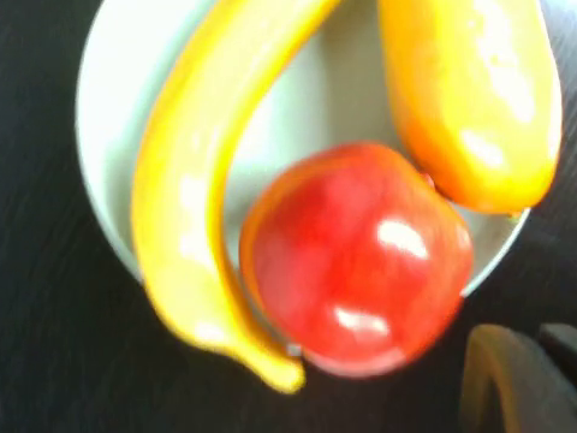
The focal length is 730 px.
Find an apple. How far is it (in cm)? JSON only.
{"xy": [355, 259], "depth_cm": 23.4}
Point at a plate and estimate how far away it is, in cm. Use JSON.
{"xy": [109, 66], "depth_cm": 28.9}
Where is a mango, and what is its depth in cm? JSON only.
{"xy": [469, 66], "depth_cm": 23.6}
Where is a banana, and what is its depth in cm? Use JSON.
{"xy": [198, 173], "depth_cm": 27.4}
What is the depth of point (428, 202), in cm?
23.9
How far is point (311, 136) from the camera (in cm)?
29.6
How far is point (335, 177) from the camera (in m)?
0.243
